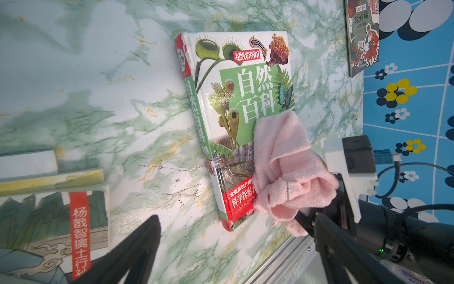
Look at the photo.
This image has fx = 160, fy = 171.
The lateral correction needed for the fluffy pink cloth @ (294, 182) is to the right.
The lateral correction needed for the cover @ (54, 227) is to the left.
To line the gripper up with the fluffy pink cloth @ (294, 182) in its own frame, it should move 2.9in right and 2.1in down.
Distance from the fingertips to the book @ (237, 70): 7.1in.
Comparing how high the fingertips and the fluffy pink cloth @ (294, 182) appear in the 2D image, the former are lower.
